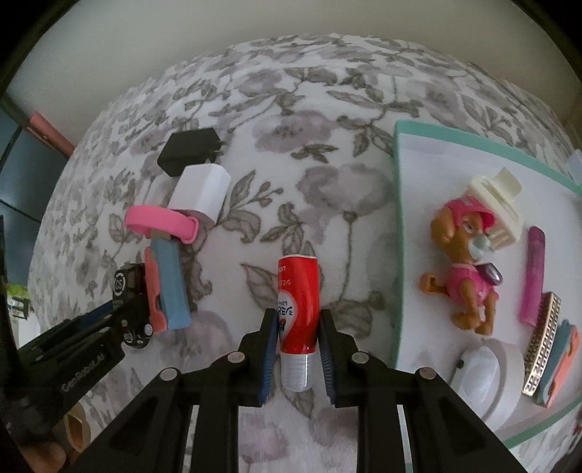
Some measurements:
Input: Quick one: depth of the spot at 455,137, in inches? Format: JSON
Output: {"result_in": 4.8}
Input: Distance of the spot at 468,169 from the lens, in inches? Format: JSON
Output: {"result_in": 5.2}
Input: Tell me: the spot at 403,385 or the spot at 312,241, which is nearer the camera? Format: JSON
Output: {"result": "spot at 403,385"}
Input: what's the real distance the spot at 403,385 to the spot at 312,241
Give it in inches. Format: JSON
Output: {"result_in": 4.1}
